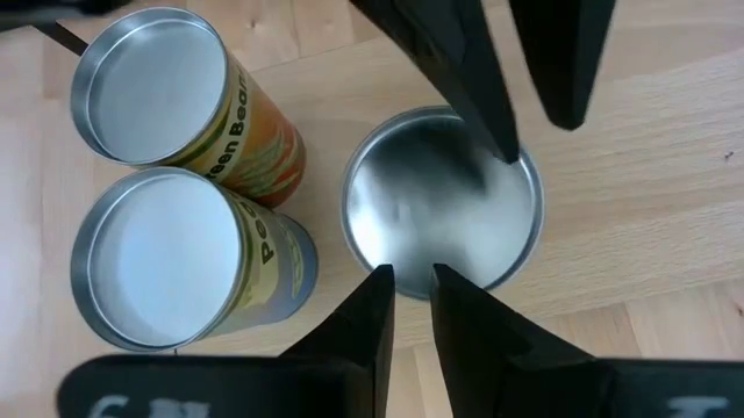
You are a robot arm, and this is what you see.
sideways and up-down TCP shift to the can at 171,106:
left 9 cm / up 4 cm
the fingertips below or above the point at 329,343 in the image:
above
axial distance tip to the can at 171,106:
6 cm
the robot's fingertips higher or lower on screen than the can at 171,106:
lower
